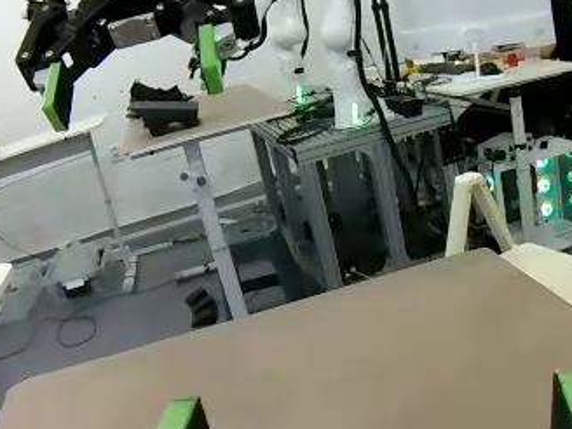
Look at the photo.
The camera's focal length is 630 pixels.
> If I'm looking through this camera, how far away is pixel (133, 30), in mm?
Depth: 373 mm.
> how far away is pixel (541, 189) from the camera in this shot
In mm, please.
That's 2831 mm.
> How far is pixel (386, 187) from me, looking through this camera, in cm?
About 238.9 cm.
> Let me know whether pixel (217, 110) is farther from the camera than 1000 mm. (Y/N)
Y
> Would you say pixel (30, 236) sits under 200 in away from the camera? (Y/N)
Y
